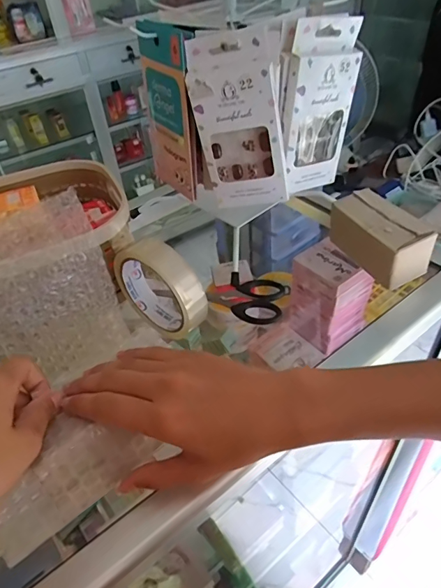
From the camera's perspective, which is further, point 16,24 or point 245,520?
point 16,24

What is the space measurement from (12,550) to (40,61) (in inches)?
64.30

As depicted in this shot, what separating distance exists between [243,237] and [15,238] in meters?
0.47

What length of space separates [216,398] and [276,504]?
3.698 feet

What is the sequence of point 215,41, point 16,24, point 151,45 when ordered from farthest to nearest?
point 16,24, point 151,45, point 215,41

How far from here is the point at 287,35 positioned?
341 millimetres

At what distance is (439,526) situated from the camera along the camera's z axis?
0.98 meters

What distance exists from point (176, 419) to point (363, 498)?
0.77m

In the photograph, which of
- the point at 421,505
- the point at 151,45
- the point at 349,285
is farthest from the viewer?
the point at 421,505

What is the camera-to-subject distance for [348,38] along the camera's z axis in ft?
1.18

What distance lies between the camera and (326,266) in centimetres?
54.6

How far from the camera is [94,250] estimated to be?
0.37m

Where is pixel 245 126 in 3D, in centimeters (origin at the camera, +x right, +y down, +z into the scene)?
(2.1, -14.1, 35.9)

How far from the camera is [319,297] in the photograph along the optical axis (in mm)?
555

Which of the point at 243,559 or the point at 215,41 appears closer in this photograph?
the point at 215,41

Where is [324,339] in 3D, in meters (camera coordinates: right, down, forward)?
(0.143, 0.062, 0.587)

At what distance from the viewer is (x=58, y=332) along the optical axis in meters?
0.37

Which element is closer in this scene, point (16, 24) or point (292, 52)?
point (292, 52)

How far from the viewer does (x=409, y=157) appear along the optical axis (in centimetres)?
105.3

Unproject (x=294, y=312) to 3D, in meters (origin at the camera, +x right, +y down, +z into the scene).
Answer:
(0.107, 0.027, 0.614)

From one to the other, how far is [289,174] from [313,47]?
0.10 meters

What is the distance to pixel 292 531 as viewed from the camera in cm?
120.1

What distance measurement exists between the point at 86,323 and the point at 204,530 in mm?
1020
